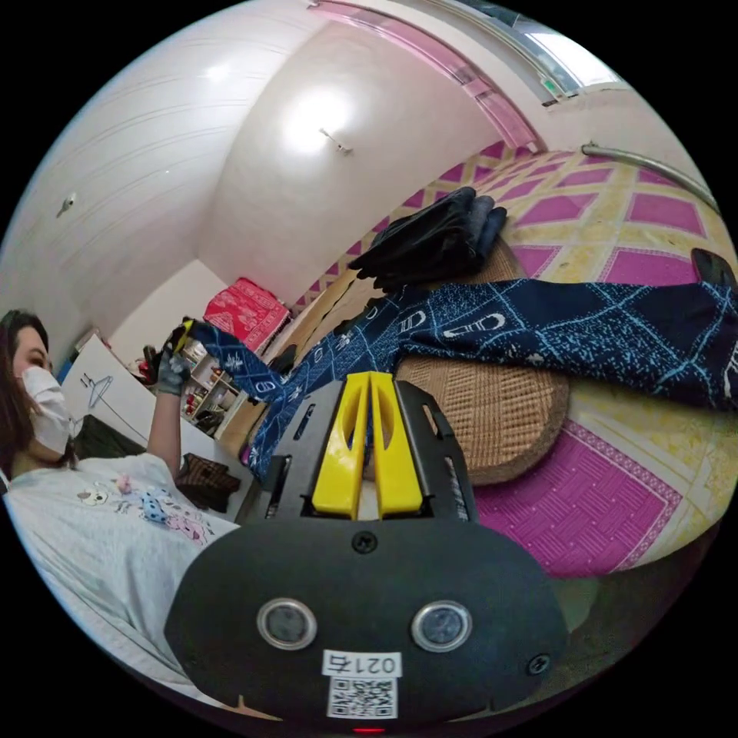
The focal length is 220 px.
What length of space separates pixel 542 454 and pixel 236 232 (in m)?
3.50

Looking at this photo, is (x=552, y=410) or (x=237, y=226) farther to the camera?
(x=237, y=226)

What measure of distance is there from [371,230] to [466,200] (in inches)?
70.30

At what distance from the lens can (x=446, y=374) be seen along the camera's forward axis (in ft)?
0.99

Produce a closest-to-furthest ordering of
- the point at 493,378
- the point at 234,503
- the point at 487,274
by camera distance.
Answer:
the point at 493,378, the point at 487,274, the point at 234,503

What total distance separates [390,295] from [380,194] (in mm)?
1713

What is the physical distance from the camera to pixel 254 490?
2424mm

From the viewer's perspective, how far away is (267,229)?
2159 mm

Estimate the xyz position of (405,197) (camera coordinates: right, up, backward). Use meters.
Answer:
(0.312, 1.615, -1.583)

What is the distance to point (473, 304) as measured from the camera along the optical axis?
1.174 feet

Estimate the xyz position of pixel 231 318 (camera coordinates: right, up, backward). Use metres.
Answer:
(-2.000, 0.787, -2.654)

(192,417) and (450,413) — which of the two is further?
(192,417)

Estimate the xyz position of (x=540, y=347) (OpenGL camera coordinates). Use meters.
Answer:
(0.175, 0.027, -0.185)

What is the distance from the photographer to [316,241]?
2196mm

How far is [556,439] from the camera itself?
0.496 ft

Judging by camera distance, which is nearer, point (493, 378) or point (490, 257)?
point (493, 378)

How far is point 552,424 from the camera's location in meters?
0.15

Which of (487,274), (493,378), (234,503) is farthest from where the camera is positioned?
(234,503)

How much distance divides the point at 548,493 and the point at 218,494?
300.6 cm

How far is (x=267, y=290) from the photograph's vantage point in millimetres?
3011

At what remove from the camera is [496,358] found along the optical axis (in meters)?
0.24

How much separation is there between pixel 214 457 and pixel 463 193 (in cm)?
301.4

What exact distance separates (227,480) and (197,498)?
45.7 centimetres
